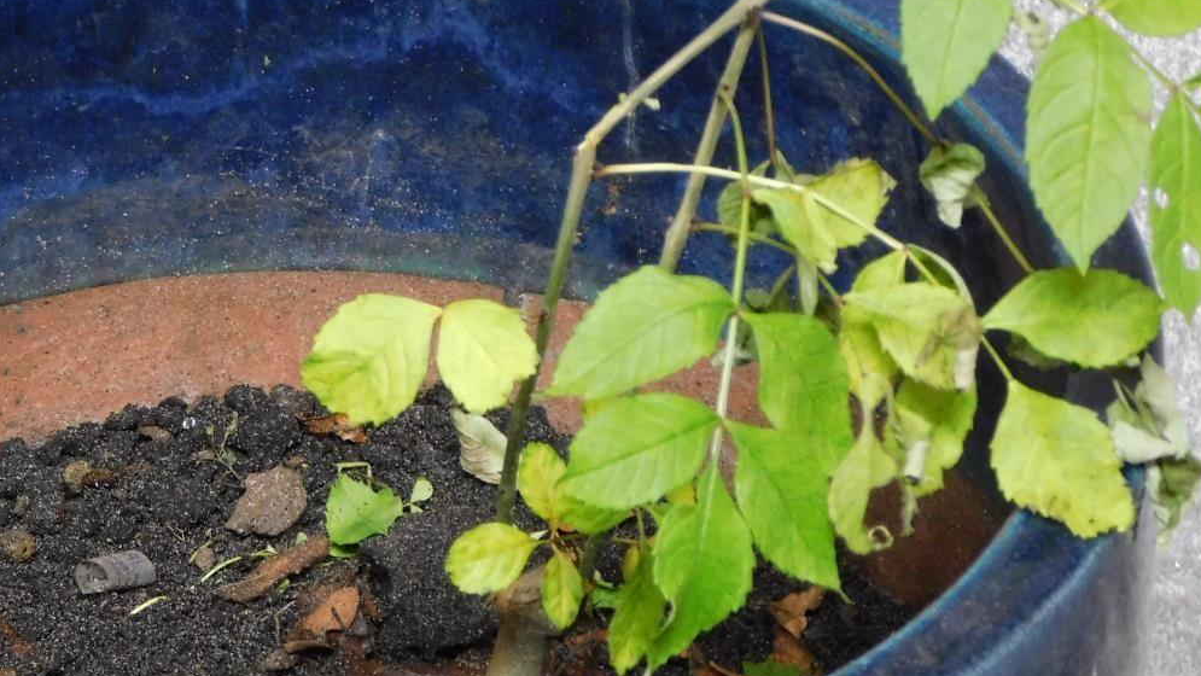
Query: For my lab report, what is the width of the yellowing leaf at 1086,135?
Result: 2.9 cm
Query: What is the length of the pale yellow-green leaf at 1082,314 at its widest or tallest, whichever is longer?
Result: 4.4 cm
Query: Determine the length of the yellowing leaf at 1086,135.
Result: 6.0 cm
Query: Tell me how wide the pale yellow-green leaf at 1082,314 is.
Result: 2.4 cm
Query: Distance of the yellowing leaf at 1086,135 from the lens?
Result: 94.6 cm
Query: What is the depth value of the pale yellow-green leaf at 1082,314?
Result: 101.8 cm
